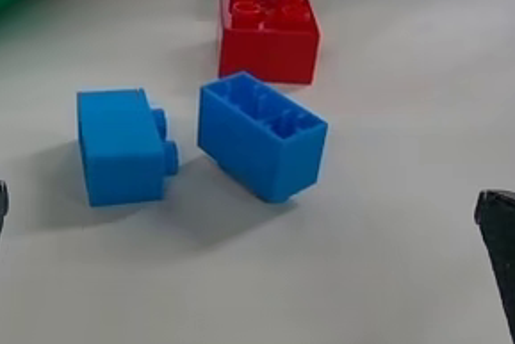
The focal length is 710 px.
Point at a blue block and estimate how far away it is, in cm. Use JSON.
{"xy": [264, 138], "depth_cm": 17.6}
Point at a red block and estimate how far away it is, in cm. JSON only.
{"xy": [269, 31], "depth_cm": 22.9}
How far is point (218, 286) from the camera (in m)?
0.164
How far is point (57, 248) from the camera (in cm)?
17.1
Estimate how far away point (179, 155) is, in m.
0.203
